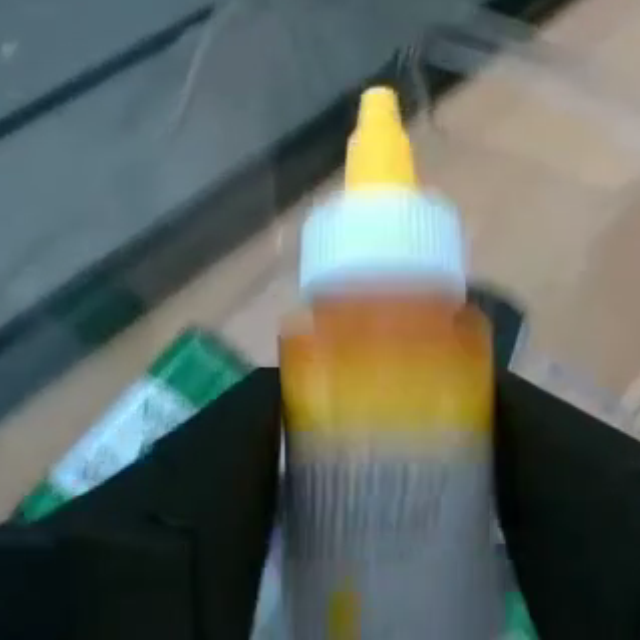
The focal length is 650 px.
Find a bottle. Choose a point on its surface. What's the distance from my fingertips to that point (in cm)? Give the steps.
Where the fingertips would meet: at (379, 399), depth: about 11.0 cm
Bottle: at (386, 342), depth: about 9.0 cm
Ahead = object depth - fingertip depth = 9.0 - 11.0 = -2.0 cm
Right of the fingertips: about -0.1 cm
Down from the fingertips: about -1.1 cm
Straight-line distance = sqrt(ahead^2 + right^2 + down^2) = sqrt((-2.0)^2 + (-0.1)^2 + (-1.1)^2) = 2.3 cm
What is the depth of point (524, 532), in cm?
8.7
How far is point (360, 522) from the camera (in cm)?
8.7
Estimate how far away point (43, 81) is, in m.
1.714
